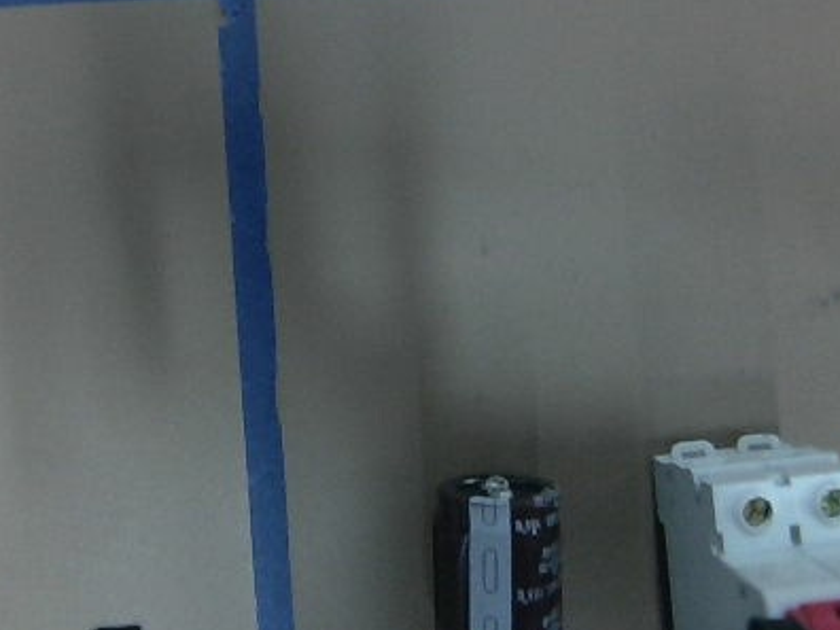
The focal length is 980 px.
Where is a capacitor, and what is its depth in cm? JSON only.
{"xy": [497, 522], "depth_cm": 23.1}
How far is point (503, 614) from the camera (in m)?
0.232
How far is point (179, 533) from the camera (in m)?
0.259
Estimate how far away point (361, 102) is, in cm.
25.7
